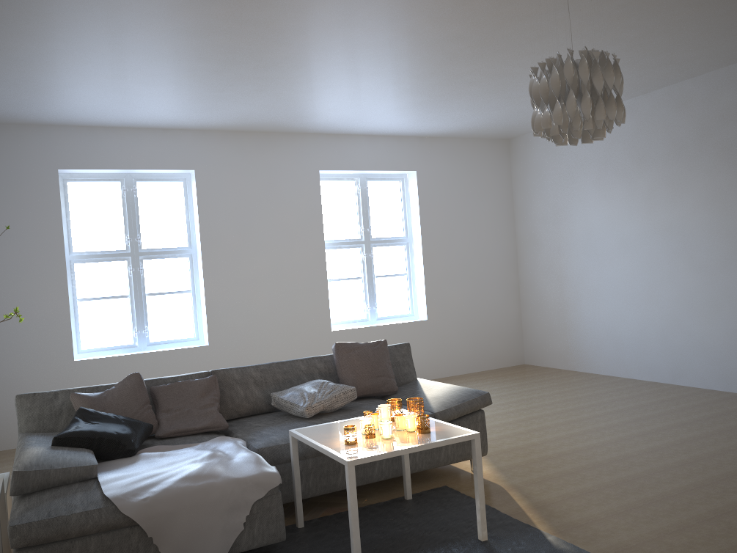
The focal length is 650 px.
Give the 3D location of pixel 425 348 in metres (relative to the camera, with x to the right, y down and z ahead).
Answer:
(0.66, 0.83, 7.44)

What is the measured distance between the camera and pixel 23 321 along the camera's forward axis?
5.62m

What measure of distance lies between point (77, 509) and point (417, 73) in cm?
385

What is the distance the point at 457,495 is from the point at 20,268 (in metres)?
4.25

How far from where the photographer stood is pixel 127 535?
2.62 m

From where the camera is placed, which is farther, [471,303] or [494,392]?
[471,303]

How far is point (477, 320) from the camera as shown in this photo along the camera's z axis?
25.5ft

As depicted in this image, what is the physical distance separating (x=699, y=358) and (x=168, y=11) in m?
5.22

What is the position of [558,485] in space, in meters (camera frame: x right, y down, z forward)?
(1.07, 1.18, 3.66)

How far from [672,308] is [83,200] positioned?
222 inches

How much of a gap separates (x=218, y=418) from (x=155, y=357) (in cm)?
259

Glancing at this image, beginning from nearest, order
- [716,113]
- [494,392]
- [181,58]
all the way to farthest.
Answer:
[181,58]
[716,113]
[494,392]

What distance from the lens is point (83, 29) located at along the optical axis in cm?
374

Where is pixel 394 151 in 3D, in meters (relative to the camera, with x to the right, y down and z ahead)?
(0.30, -1.41, 7.34)

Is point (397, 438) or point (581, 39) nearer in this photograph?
point (397, 438)

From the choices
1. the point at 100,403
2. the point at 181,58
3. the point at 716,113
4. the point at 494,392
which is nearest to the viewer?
the point at 100,403

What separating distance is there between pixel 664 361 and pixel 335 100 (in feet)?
13.0

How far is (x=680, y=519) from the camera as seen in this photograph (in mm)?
3063

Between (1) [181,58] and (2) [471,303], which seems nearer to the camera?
(1) [181,58]

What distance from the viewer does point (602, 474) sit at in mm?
3786

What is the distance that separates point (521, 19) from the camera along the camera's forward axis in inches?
162

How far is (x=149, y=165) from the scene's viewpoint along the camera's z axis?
241 inches

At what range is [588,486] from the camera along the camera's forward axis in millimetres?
3598
